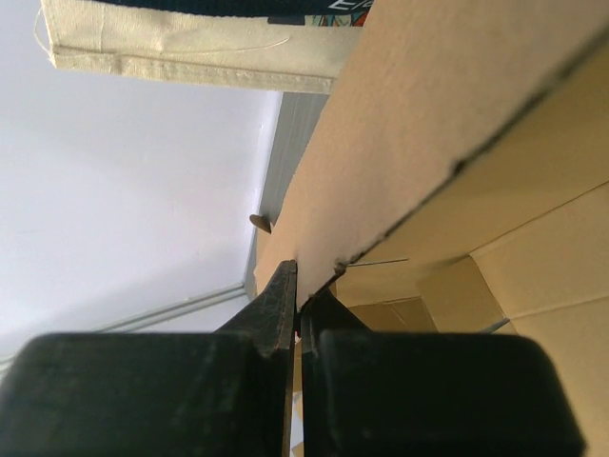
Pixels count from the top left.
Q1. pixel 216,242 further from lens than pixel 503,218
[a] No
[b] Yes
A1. [b]

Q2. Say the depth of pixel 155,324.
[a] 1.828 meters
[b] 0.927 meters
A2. [b]

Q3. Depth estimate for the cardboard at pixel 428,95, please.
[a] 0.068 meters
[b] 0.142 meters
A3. [a]

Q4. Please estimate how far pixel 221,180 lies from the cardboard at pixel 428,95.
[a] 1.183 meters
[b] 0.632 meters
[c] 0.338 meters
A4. [b]

